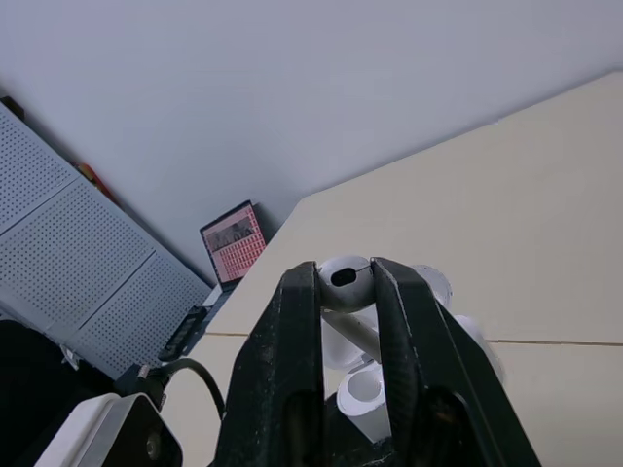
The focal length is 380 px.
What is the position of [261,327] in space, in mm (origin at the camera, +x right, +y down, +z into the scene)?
(-10, 18, 74)

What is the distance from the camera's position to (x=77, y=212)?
1234 millimetres

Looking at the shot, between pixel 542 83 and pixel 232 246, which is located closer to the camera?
pixel 542 83

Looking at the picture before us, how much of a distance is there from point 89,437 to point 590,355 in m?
0.282

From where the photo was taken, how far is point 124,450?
130mm

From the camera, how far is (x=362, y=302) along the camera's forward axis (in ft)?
0.315

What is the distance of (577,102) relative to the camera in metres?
0.474

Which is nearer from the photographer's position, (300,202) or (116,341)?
(300,202)

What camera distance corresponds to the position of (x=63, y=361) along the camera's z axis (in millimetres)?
1137

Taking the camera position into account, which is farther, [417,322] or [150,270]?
[150,270]

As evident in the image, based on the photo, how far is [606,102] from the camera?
1.428ft

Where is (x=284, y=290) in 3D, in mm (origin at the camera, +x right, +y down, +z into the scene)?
(-6, 12, 80)

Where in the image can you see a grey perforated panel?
(78, 264)

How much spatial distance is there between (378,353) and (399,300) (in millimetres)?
40

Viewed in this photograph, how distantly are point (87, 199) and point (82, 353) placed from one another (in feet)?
1.632

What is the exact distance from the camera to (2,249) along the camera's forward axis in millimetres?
1094

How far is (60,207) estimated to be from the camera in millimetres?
1207

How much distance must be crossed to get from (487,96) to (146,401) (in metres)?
0.599
